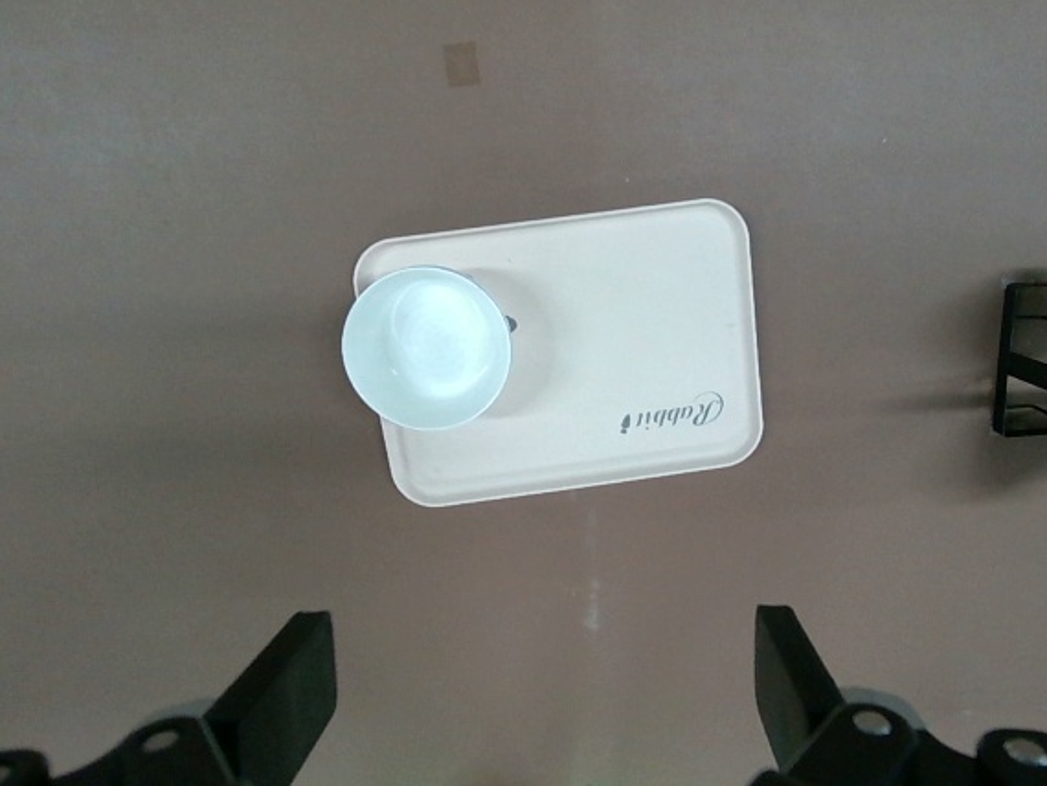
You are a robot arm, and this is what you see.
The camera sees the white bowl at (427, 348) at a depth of twenty-two inches.
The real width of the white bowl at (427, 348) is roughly five inches.
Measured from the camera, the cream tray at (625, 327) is twenty-three inches away.
